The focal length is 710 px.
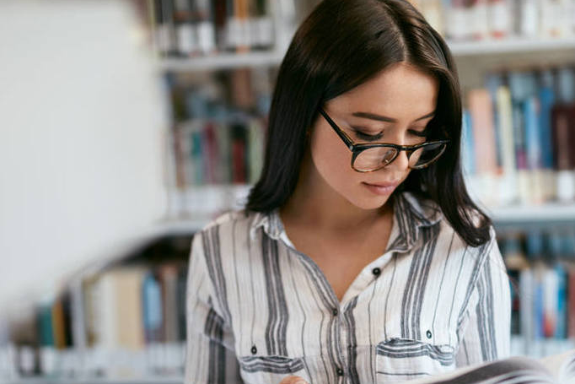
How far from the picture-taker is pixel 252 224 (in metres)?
1.12

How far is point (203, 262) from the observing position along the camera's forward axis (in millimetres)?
1121

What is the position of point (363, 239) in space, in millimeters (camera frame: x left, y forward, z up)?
(-120, 1109, -74)

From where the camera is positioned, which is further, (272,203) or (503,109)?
(503,109)

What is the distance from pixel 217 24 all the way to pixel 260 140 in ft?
1.12

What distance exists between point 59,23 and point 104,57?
212 mm

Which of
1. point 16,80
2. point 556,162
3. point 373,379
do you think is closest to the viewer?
point 373,379

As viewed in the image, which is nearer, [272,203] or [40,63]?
[272,203]

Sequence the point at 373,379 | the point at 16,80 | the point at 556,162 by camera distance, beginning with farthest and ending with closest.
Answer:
1. the point at 16,80
2. the point at 556,162
3. the point at 373,379

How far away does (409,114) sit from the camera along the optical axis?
0.95 meters

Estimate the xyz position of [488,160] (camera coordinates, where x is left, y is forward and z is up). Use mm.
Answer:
(-540, 1914, 83)

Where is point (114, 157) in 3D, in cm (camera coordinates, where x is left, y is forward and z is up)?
(64, 263, 13)

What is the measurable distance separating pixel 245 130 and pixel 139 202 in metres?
0.70

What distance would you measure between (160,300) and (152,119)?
2.62ft

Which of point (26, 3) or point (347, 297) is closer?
point (347, 297)

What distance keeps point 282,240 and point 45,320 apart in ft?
3.84

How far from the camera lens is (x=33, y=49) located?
238cm

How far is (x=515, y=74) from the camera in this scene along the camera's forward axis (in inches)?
76.7

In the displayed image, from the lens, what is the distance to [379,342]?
3.29 feet

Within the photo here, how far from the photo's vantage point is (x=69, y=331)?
2018 millimetres

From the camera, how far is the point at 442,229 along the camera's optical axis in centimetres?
108

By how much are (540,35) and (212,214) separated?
1.01 meters

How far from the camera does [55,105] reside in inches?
95.9
